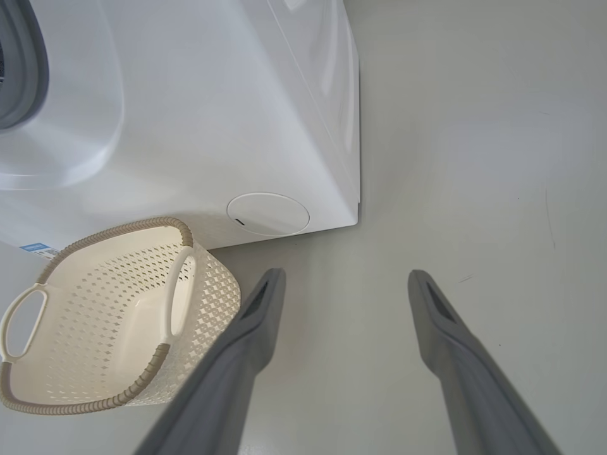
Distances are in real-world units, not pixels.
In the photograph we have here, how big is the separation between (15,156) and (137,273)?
0.774 feet

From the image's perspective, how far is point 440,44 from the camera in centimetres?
55.6

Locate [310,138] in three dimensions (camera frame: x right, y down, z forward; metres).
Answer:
(0.007, -0.088, 0.303)

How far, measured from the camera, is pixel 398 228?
417 mm

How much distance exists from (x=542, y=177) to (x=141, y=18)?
44.7 centimetres

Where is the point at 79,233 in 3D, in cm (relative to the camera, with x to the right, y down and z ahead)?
(-34.8, 0.9, 51.1)

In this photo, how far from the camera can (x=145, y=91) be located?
26.8 cm

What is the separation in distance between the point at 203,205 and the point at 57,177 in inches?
6.99

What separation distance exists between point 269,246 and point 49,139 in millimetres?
299

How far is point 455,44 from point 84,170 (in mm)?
630

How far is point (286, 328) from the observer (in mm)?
425

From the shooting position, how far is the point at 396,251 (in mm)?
403

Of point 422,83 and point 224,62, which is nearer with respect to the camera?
point 224,62

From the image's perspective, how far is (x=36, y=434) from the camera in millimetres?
548

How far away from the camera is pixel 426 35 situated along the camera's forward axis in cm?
58.7

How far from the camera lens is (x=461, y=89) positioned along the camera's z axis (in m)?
0.48

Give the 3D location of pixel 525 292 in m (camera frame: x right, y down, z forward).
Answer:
(0.245, 0.072, 0.312)

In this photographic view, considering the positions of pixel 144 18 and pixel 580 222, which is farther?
pixel 580 222

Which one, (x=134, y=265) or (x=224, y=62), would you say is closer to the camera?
(x=224, y=62)

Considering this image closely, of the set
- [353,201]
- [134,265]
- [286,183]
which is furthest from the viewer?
[134,265]

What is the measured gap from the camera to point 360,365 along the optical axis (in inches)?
14.07

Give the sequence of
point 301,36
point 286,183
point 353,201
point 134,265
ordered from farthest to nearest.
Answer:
point 134,265 > point 353,201 > point 286,183 > point 301,36

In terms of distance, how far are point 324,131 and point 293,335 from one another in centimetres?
26.4
